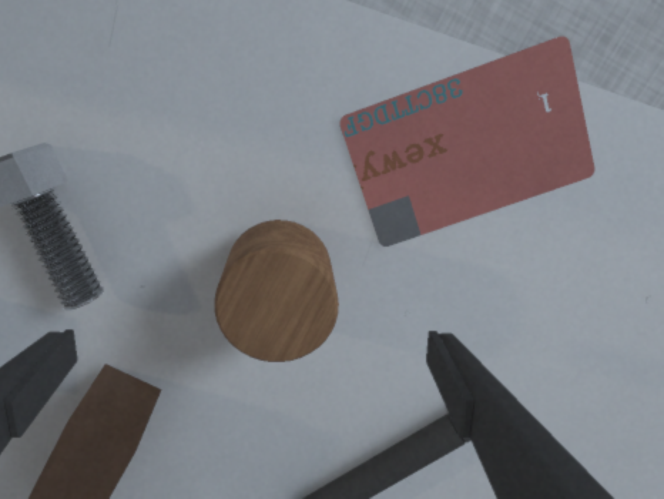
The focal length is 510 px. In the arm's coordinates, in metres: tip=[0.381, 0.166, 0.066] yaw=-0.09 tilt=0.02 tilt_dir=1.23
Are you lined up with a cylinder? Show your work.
Cylinder: pixel (277, 292)
Spot straight below the gripper: (261, 280)
Error right in the picture: about 0.005 m
Error up in the picture: about -0.005 m
Picture right, in the arm's axes = (cos(yaw), sin(yaw)) = (cos(-0.09), sin(-0.09)) = (0.996, -0.090)
Picture up, in the arm's axes = (-sin(yaw), cos(yaw)) = (0.090, 0.996)
Move = error right * picture right + error up * picture up = 0.005 * (0.996, -0.090) + (-0.005) * (0.090, 0.996) = (0.005, -0.005) m
Target = tip + move = (0.381, 0.166) + (0.005, -0.005) = (0.386, 0.161) m
Distance to move = sqrt(0.005^2 + (-0.005)^2) = 0.007 m
Lined up (within 0.02 m)? 0.007 < 0.02, so yes
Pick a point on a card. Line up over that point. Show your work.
Card: pixel (470, 143)
Spot straight below the gripper: (261, 280)
Error right in the picture: about 0.077 m
Error up in the picture: about 0.040 m
Picture right, in the arm's axes = (cos(yaw), sin(yaw)) = (cos(-0.09), sin(-0.09)) = (0.996, -0.090)
Picture up, in the arm's axes = (-sin(yaw), cos(yaw)) = (0.090, 0.996)
Move = error right * picture right + error up * picture up = 0.077 * (0.996, -0.090) + 0.040 * (0.090, 0.996) = (0.080, 0.033) m
Target = tip + move = (0.381, 0.166) + (0.080, 0.033) = (0.461, 0.199) m
Distance to move = sqrt(0.080^2 + 0.033^2) = 0.087 m
Lined up before the move (within 0.02 m)? 0.087 >= 0.02, so no
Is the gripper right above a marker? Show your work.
Marker: pixel (395, 462)
Spot straight below the gripper: (261, 280)
Error right in the picture: about 0.055 m
Error up in the picture: about -0.093 m
Picture right, in the arm's axes = (cos(yaw), sin(yaw)) = (cos(-0.09), sin(-0.09)) = (0.996, -0.090)
Picture up, in the arm's axes = (-sin(yaw), cos(yaw)) = (0.090, 0.996)
Move = error right * picture right + error up * picture up = 0.055 * (0.996, -0.090) + (-0.093) * (0.090, 0.996) = (0.046, -0.098) m
Target = tip + move = (0.381, 0.166) + (0.046, -0.098) = (0.427, 0.068) m
Distance to move = sqrt(0.046^2 + (-0.098)^2) = 0.108 m
Lined up (within 0.02 m)? 0.108 >= 0.02, so no
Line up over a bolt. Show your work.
Bolt: pixel (43, 218)
Spot straight below the gripper: (261, 280)
Error right in the picture: about -0.077 m
Error up in the picture: about 0.015 m
Picture right, in the arm's axes = (cos(yaw), sin(yaw)) = (cos(-0.09), sin(-0.09)) = (0.996, -0.090)
Picture up, in the arm's axes = (-sin(yaw), cos(yaw)) = (0.090, 0.996)
Move = error right * picture right + error up * picture up = -0.077 * (0.996, -0.090) + 0.015 * (0.090, 0.996) = (-0.075, 0.022) m
Target = tip + move = (0.381, 0.166) + (-0.075, 0.022) = (0.306, 0.188) m
Distance to move = sqrt((-0.075)^2 + 0.022^2) = 0.078 m
Lined up before the move (within 0.02 m)? 0.078 >= 0.02, so no
